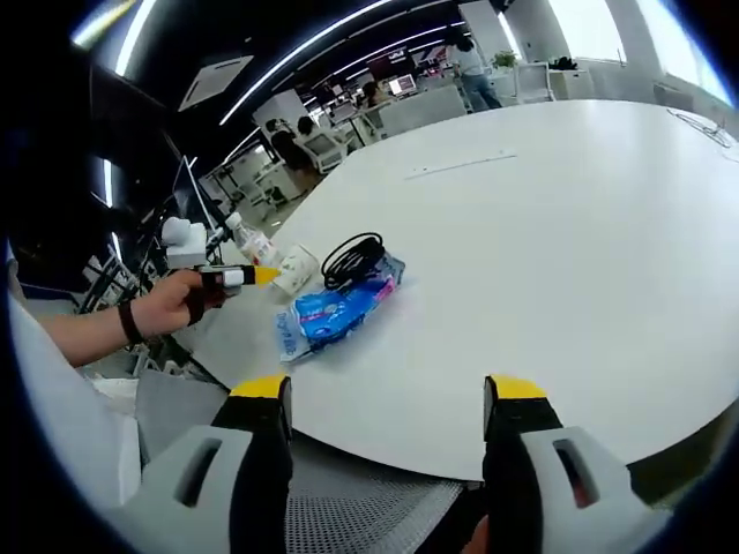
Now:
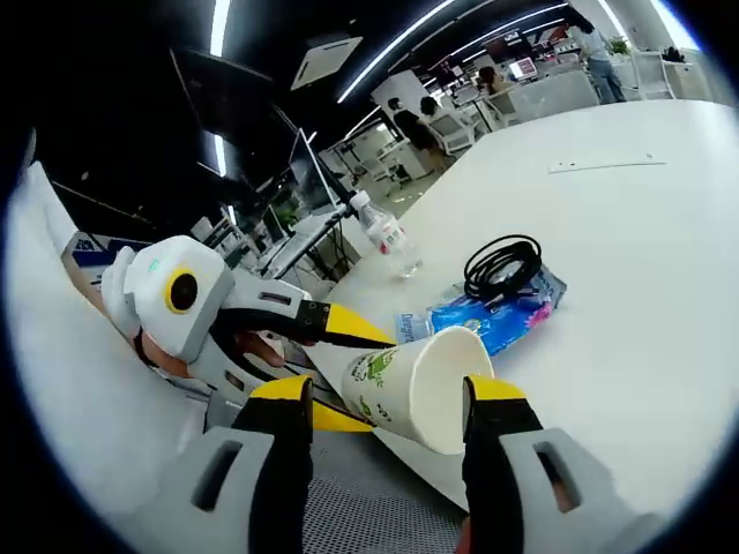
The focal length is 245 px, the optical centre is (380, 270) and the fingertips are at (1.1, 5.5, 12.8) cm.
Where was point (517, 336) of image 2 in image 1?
[367, 310]
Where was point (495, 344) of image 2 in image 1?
[349, 319]
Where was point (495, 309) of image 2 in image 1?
[348, 293]
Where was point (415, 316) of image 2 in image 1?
[286, 313]
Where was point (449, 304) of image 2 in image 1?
[310, 294]
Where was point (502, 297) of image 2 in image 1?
[351, 281]
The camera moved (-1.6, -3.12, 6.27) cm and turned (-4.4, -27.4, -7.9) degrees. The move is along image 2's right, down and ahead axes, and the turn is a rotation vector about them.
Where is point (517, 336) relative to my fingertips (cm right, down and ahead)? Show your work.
In image 1: (367, 310)
Lens distortion: too large to triangulate
Depth ~ 19.4 cm
Right of the camera ~ 12.7 cm
Down from the camera ~ 6.1 cm
From the fingertips = (right, down, depth) - fingertips = (12.7, 6.1, 19.4) - (1.1, 5.5, 12.8) = (11.6, 0.6, 6.6) cm
Between the fingers? no
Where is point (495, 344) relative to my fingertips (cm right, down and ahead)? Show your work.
In image 1: (349, 319)
Lens distortion: too large to triangulate
Depth ~ 20.0 cm
Right of the camera ~ 10.6 cm
Down from the camera ~ 6.8 cm
From the fingertips = (right, down, depth) - fingertips = (10.6, 6.8, 20.0) - (1.1, 5.5, 12.8) = (9.5, 1.3, 7.2) cm
Between the fingers? no
